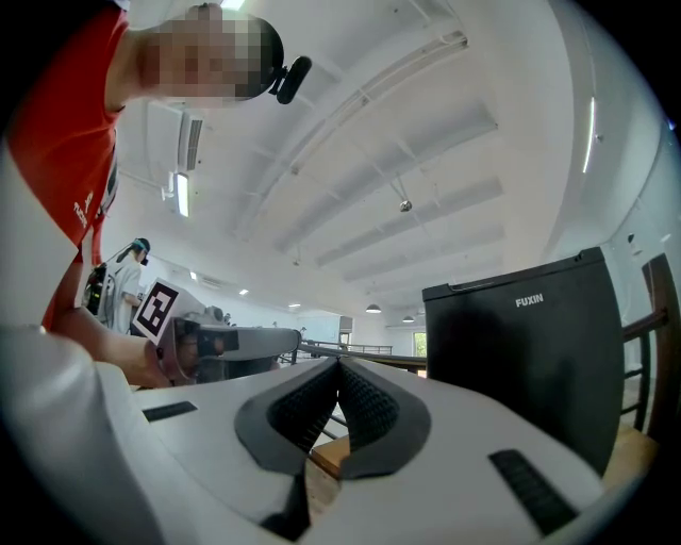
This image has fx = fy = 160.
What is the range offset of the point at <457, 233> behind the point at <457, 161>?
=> 1.53 m
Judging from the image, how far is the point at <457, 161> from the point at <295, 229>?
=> 3.77 m
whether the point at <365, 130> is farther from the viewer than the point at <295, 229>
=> no
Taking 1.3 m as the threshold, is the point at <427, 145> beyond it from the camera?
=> yes
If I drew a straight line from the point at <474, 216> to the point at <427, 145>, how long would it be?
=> 2.12 m
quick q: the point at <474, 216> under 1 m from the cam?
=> no
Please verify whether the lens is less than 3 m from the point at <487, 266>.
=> no
